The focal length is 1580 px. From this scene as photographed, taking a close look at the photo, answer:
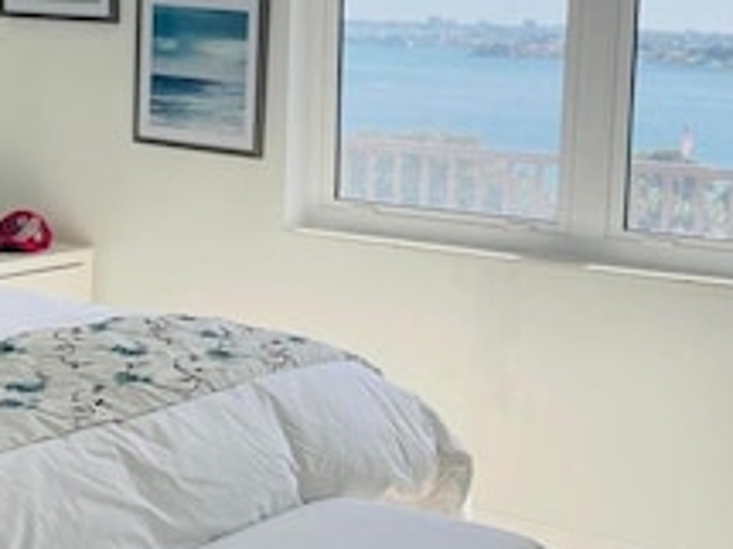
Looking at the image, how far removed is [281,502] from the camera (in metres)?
2.67

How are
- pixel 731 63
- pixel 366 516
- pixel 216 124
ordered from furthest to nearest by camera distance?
pixel 216 124 > pixel 731 63 > pixel 366 516

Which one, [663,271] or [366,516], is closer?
[366,516]

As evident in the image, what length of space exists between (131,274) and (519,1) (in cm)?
143

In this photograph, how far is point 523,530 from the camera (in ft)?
12.9

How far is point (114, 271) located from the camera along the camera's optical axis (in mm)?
4622

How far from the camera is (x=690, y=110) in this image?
3.71m

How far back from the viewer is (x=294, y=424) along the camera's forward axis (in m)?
2.78

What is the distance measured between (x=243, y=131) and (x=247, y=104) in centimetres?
8

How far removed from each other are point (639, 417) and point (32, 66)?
2128 millimetres

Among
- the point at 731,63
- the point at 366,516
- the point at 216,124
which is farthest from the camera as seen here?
the point at 216,124

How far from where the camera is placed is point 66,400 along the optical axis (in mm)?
2557

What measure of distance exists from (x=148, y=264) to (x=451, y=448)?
169 cm

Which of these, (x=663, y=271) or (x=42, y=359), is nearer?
(x=42, y=359)

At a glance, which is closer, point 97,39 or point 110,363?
point 110,363

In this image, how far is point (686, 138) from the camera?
3729mm

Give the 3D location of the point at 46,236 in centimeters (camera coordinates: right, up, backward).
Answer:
(-92, 11, -454)

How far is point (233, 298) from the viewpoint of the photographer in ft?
14.4

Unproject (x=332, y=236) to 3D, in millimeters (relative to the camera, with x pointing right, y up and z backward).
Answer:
(-90, 100, -4189)

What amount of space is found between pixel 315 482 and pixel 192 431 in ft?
1.00

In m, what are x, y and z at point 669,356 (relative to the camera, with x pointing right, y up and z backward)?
(0.71, -0.19, -3.69)

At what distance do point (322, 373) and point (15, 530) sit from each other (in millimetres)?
863

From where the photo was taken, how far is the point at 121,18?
14.7 ft
